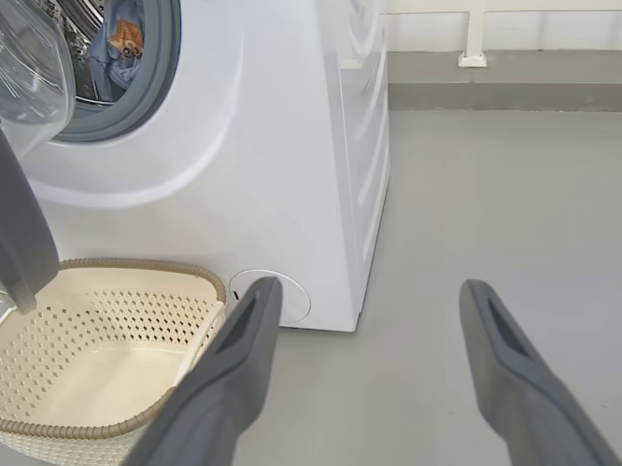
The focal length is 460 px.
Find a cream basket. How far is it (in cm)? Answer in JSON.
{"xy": [63, 379], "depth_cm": 59.9}
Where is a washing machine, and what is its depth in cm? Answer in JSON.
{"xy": [233, 190], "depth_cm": 48.7}
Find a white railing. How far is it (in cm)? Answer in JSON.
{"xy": [479, 1], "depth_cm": 108.6}
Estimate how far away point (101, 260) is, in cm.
58.5
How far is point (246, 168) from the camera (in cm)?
46.6
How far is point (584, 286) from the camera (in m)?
0.670
